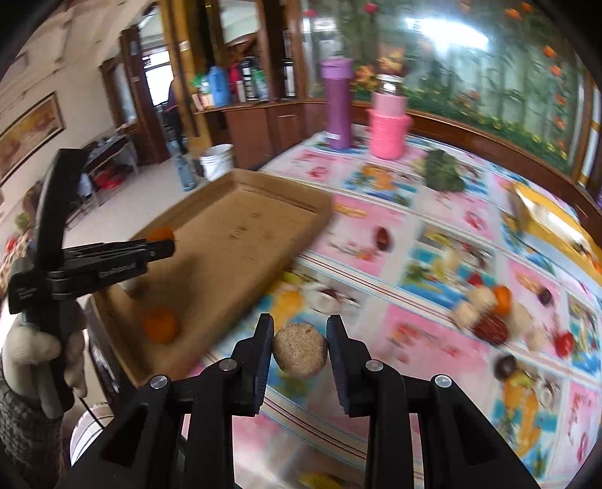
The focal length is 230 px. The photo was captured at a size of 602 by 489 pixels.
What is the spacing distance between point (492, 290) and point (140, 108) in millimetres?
3982

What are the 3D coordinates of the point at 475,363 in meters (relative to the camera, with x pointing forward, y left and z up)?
(0.149, -0.165, -0.107)

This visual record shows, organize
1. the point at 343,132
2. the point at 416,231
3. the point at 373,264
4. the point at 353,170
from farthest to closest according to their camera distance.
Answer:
the point at 343,132, the point at 353,170, the point at 416,231, the point at 373,264

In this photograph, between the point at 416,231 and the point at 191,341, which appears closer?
the point at 191,341

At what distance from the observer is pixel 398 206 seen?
32.6 centimetres

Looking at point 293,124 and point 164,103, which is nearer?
point 293,124

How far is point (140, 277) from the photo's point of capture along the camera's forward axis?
0.236m

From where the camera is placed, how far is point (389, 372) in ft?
0.226

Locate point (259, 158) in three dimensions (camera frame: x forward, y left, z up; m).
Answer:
(1.630, 0.303, 0.644)

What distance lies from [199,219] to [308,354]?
0.992ft

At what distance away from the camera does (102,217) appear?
81.28 inches

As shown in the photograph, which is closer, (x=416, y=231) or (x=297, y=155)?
(x=416, y=231)

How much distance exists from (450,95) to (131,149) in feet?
13.033

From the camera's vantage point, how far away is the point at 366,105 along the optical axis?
1124 millimetres

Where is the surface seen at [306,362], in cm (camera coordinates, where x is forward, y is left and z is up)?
(9.7, -0.3, -5.4)

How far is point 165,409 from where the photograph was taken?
0.049 m

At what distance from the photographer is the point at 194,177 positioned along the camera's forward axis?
2075mm

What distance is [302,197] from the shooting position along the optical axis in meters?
0.322

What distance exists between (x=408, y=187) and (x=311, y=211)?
186 millimetres

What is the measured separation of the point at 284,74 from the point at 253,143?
57.7cm

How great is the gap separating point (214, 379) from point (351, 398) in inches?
1.83

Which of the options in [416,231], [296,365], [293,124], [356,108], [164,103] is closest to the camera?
[296,365]

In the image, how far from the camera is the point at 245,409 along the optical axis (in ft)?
0.198
